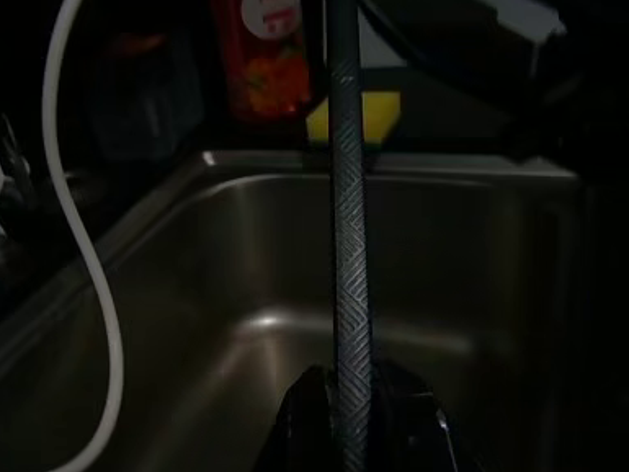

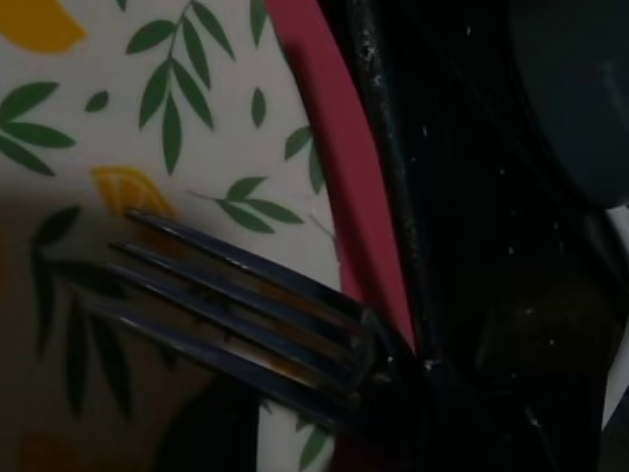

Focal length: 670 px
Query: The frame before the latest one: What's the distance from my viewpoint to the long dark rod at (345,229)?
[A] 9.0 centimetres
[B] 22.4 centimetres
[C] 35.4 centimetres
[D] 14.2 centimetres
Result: A
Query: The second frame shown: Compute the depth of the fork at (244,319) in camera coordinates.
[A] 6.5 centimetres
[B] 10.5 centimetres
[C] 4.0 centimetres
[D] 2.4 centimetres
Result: B
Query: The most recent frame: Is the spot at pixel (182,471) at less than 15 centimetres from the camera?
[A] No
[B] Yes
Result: B
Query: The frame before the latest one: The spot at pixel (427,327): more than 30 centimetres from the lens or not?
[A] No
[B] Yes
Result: B
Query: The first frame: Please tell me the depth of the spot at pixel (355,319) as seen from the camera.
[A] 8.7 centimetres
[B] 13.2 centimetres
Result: A
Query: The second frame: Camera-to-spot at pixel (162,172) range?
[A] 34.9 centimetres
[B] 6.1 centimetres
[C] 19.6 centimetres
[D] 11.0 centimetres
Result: D
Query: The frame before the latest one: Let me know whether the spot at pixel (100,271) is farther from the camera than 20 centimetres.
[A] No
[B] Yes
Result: B
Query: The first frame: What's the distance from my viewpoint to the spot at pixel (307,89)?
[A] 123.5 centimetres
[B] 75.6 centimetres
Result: B
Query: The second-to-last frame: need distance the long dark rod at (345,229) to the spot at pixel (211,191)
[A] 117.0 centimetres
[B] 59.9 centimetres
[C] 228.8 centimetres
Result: B
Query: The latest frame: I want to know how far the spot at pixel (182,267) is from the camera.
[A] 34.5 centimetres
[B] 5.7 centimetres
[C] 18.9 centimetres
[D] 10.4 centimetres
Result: D
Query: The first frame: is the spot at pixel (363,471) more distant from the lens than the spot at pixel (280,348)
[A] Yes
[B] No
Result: B
